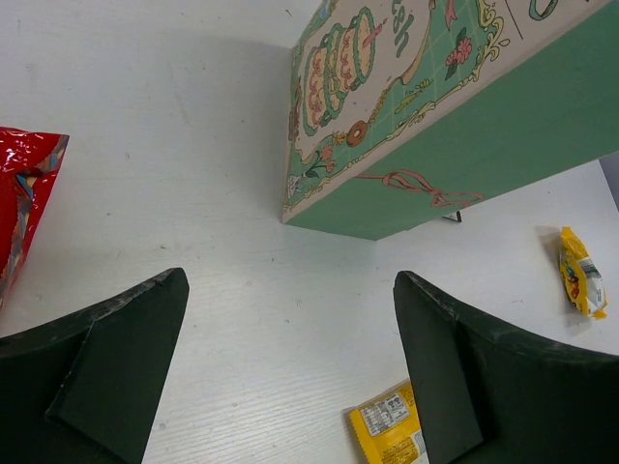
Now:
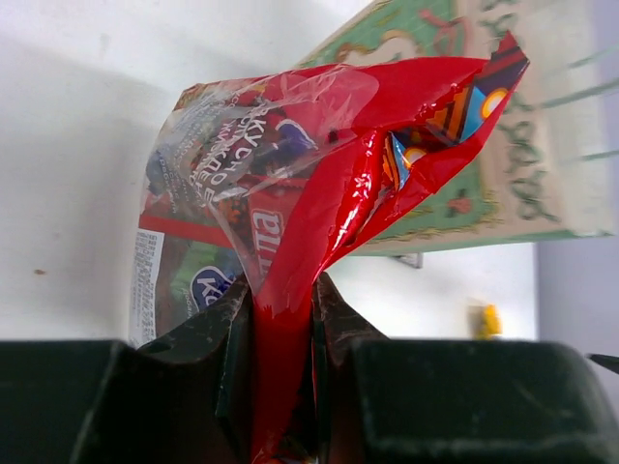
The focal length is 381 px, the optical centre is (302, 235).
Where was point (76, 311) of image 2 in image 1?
hidden
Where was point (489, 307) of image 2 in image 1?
[565, 230]
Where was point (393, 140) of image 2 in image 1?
moved
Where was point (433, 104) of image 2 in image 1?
moved
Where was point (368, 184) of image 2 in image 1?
moved
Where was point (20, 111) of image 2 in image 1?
out of view
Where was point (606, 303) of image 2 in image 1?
out of view
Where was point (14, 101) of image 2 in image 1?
out of view
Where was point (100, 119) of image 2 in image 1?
hidden
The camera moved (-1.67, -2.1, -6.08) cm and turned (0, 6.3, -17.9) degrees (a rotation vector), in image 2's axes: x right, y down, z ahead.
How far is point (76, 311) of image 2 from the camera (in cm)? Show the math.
Same point in image 1: hidden, so can't triangulate
Depth by eye ≈ 30.2 cm
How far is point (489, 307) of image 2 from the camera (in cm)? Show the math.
Same point in image 1: (565, 230)
Lens distortion: small
Without the rotation = (565, 230) rotated by (0, -6.3, 17.9) degrees = (498, 300)
Parallax in x = 498 - 489 = 9 px, too small to triangulate
Depth by eye ≈ 61.0 cm
